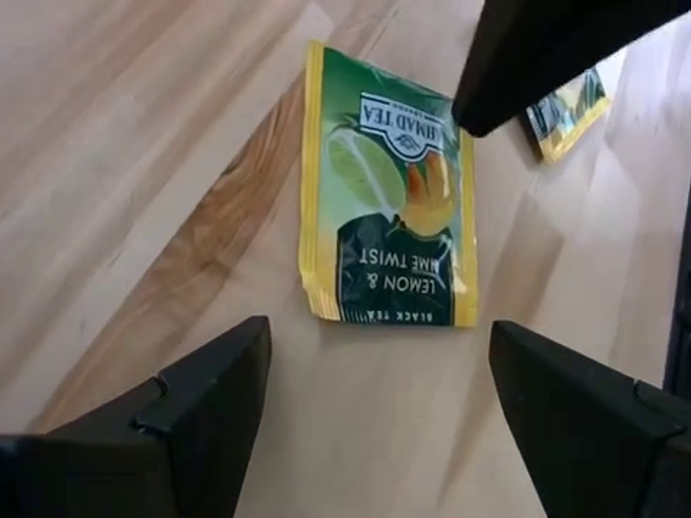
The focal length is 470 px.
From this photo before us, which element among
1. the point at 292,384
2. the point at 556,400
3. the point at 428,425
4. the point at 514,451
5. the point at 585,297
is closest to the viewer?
the point at 556,400

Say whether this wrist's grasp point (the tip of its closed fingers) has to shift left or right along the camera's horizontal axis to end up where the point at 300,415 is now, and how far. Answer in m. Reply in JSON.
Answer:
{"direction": "left", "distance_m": 0.021}

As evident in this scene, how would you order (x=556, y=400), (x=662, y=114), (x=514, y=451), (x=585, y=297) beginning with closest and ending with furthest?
(x=556, y=400) → (x=514, y=451) → (x=585, y=297) → (x=662, y=114)

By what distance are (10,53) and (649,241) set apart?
10.07 inches

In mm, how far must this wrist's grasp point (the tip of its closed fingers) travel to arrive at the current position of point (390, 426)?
29

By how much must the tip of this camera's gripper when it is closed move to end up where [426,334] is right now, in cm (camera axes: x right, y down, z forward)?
(1.3, 0.2, 2.6)

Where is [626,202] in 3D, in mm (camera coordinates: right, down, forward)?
(133, -27, 219)

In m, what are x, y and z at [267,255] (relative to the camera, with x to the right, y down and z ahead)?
(-0.018, -0.001, 0.109)

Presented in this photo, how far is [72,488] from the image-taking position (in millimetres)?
39

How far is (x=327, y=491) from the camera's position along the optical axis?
0.363ft

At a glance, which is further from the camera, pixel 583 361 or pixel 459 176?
pixel 459 176

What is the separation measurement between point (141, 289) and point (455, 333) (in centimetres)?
9.0

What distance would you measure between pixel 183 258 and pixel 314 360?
39 millimetres

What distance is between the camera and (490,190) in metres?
0.160

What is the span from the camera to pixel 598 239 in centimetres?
19.8

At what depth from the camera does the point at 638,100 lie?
24.1 centimetres

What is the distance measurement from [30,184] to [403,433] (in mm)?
104

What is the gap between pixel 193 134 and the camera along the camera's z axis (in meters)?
0.103

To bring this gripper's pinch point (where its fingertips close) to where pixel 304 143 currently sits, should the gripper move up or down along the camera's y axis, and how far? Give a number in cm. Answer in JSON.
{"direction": "up", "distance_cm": 4.9}

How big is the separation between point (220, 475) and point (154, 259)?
0.146ft

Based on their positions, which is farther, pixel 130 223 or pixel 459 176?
pixel 459 176

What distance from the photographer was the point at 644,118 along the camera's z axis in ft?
0.796

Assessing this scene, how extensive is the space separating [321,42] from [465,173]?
0.060 metres

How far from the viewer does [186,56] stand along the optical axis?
104 mm

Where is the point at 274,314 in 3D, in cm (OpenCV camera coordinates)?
(-1.7, 1.3, 10.9)

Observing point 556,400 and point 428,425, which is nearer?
point 556,400

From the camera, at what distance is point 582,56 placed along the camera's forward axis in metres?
0.116
